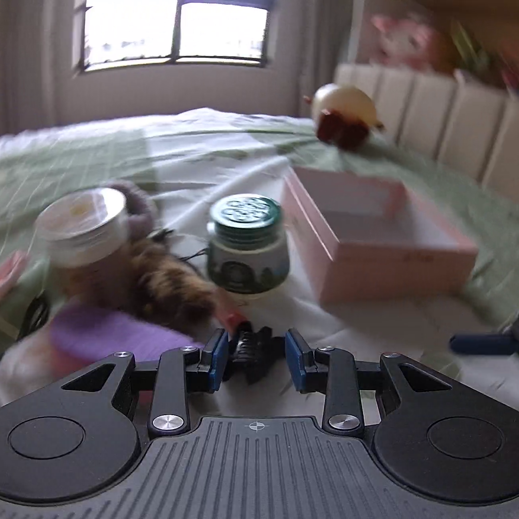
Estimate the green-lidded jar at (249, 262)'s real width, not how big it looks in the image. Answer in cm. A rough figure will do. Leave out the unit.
7
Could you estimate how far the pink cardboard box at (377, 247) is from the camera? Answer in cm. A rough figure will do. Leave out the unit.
25
